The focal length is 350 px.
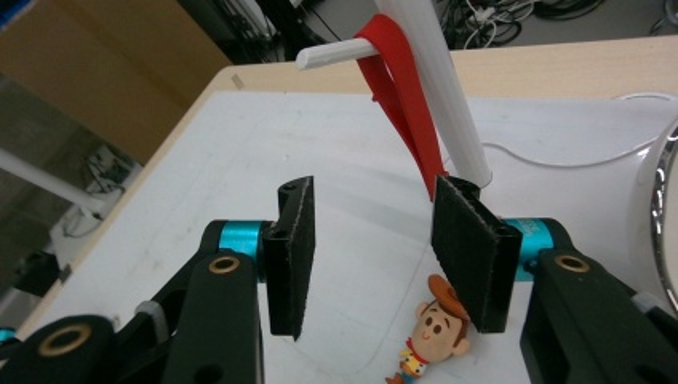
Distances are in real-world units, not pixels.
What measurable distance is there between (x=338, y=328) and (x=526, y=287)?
4.83 inches

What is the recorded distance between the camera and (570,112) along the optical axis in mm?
237

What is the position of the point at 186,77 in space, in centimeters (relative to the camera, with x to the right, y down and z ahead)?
(-75.5, -56.5, 171.4)

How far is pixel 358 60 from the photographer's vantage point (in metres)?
0.148

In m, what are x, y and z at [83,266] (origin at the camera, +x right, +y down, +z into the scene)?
(-0.361, 0.106, 0.489)

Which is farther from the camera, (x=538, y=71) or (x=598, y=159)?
(x=538, y=71)

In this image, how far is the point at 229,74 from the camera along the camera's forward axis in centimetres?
63.4

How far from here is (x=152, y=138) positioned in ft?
5.624

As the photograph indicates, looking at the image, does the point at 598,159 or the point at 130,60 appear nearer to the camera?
the point at 598,159

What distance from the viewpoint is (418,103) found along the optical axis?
15.8 centimetres

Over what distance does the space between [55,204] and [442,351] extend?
9.014 ft

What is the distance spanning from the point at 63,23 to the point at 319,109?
4.892 feet

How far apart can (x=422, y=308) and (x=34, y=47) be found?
1.718m

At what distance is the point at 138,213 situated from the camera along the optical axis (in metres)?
0.487

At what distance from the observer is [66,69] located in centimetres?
138.0

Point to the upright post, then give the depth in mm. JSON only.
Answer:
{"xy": [438, 88], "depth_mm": 166}

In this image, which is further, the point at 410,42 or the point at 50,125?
the point at 50,125

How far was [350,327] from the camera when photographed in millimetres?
236
